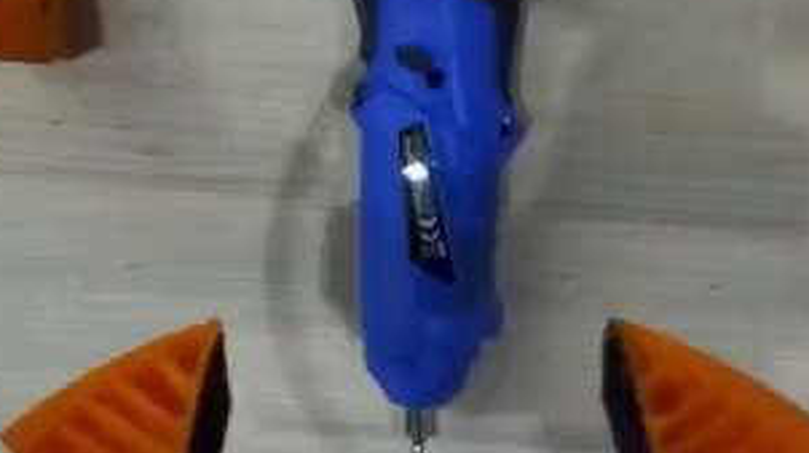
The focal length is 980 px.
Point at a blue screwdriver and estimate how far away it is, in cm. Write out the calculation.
Position in the image: (429, 127)
Edges: (359, 139), (517, 137)
Size in the image = sqrt((517 - 359)**2 + (139 - 137)**2) = 158 px
Real size ~ 5.1 cm
Distance from the camera = focal length * real size / size in the image = 980 * 5.1 / 158 = 31.6 cm
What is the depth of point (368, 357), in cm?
33.3
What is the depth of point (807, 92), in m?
0.336
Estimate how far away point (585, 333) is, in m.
0.360
